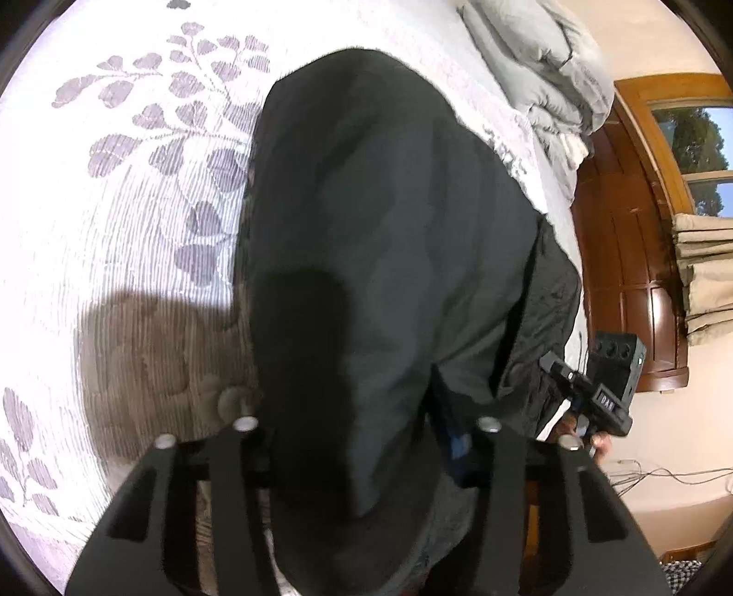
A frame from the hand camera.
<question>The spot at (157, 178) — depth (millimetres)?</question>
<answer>101 mm.</answer>
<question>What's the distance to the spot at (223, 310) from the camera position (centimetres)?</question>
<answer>12.3 cm.</answer>
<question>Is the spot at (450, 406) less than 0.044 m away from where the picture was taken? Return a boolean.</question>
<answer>False</answer>
